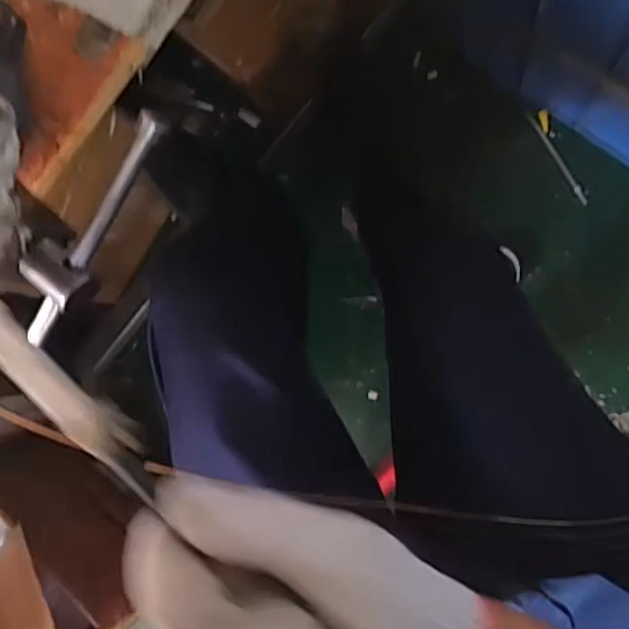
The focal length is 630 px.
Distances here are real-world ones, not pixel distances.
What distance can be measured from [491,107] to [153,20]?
745 millimetres

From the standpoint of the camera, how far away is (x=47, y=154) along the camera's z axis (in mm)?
371

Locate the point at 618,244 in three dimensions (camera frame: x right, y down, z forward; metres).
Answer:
(0.486, -0.111, 0.988)

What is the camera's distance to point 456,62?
3.300 feet

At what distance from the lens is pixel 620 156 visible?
0.970 m

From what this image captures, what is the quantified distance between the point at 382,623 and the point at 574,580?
0.266m

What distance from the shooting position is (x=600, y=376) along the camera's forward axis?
1.001 metres

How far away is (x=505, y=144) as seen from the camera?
101.7cm

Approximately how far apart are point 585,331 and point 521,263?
0.152 metres

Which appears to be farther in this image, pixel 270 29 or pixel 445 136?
pixel 445 136

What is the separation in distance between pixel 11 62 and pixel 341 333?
769 millimetres

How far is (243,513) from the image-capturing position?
217 mm

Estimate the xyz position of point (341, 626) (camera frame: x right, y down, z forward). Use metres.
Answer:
(0.009, 0.108, 0.214)

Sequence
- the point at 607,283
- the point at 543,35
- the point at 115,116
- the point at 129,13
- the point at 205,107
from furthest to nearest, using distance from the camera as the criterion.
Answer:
the point at 205,107
the point at 607,283
the point at 115,116
the point at 543,35
the point at 129,13

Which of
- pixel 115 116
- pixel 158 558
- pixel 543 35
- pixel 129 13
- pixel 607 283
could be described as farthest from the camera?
pixel 607 283

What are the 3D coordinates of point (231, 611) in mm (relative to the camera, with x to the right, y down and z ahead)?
(-28, 99, 207)

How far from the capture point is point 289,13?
888mm

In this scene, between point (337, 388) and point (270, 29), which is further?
point (337, 388)

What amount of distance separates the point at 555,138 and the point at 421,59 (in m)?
0.257

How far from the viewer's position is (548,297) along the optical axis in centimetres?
102.3

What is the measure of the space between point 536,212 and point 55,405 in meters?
0.935

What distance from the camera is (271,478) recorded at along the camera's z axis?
0.473 m

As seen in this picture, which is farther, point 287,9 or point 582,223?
point 582,223
